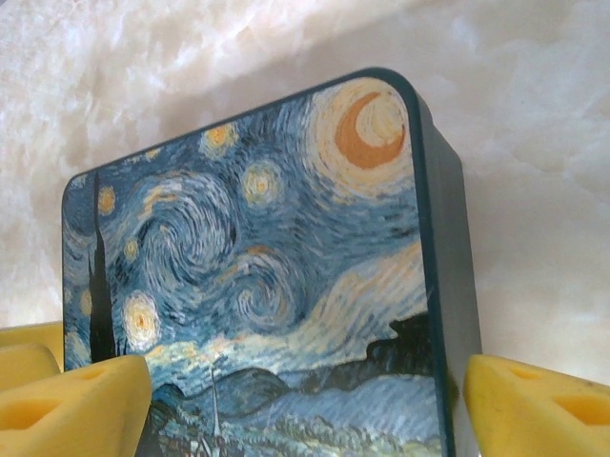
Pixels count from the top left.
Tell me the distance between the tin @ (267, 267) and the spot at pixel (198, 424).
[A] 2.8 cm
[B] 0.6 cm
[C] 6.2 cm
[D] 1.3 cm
[C] 6.2 cm
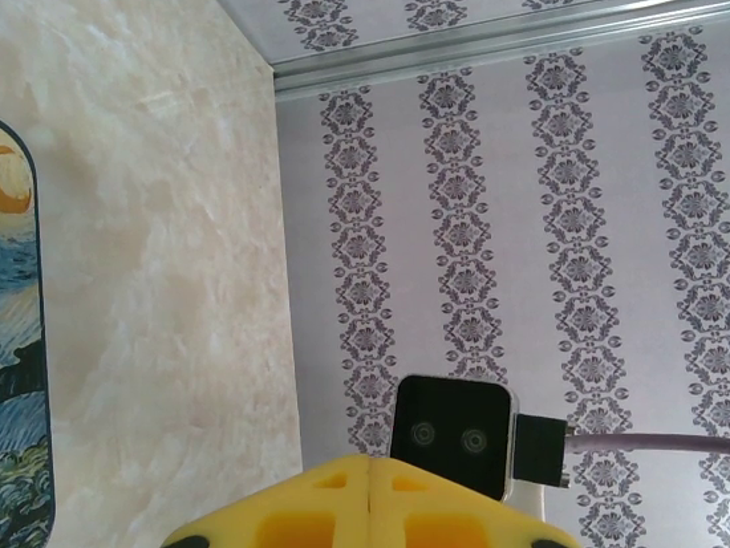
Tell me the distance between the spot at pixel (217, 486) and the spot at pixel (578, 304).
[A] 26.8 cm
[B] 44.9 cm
[B] 44.9 cm
